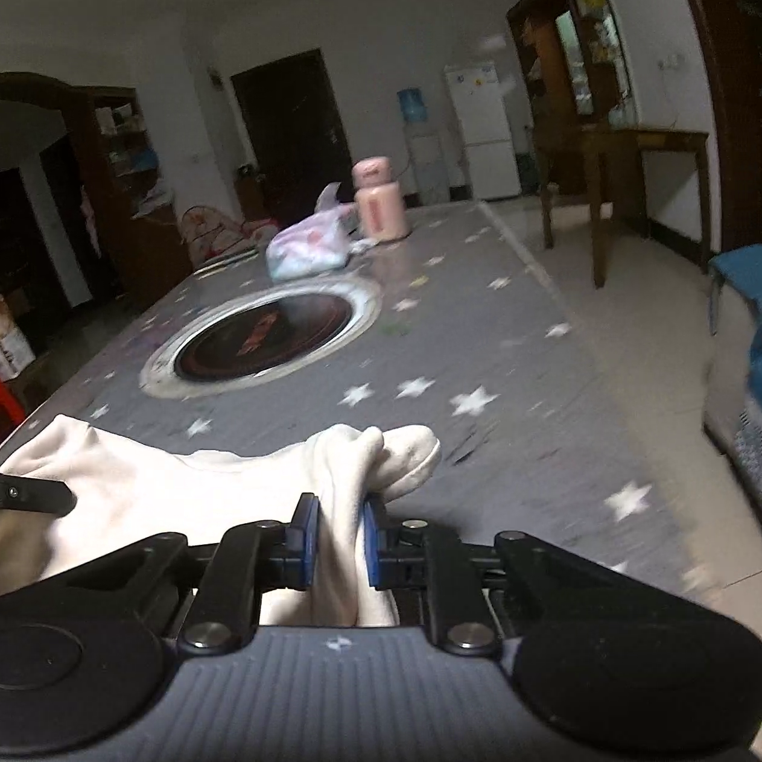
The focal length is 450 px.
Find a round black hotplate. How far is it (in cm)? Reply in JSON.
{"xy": [259, 338], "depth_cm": 53.6}
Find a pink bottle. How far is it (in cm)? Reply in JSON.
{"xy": [380, 202], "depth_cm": 71.9}
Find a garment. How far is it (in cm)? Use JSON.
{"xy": [350, 466], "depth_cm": 13.0}
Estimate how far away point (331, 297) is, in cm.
58.7
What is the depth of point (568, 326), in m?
0.363
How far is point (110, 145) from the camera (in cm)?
307.3
